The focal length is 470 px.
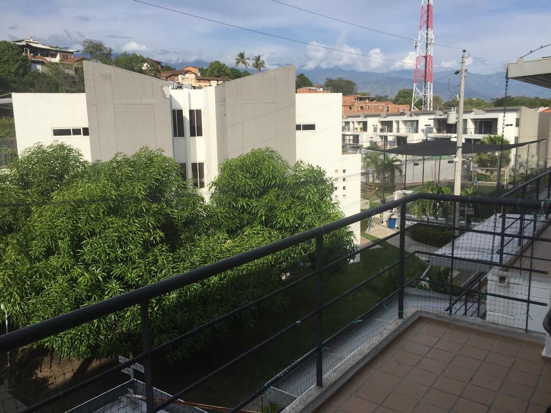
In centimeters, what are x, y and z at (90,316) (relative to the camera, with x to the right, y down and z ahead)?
(-58, 34, 147)

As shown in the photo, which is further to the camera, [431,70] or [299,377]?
[431,70]

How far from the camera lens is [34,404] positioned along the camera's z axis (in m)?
1.26

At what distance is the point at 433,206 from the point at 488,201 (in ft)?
69.9

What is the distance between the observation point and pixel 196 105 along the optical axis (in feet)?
73.0

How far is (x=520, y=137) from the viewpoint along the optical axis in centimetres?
3541

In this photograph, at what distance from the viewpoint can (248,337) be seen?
14.5 metres

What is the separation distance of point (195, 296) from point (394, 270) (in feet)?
18.8

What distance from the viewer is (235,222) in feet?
44.1

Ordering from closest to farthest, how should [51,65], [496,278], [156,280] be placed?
[496,278] < [156,280] < [51,65]

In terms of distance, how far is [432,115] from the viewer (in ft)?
156

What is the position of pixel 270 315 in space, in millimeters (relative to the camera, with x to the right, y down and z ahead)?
(-150, 3595, 15547)

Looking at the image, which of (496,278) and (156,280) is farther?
(156,280)

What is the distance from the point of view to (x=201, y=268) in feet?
6.13

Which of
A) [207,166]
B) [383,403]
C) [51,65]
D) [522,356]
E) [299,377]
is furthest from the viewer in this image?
[51,65]

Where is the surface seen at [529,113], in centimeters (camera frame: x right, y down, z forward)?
(1988, -731, 3709)

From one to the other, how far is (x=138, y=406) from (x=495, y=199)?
10.0 feet

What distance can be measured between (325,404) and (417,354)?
89 cm

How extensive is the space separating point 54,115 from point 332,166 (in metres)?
12.6

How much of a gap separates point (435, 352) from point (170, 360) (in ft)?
26.7

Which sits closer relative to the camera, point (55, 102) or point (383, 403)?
point (383, 403)

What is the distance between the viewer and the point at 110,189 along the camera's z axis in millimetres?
10742

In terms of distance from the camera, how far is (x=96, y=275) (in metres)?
10.1
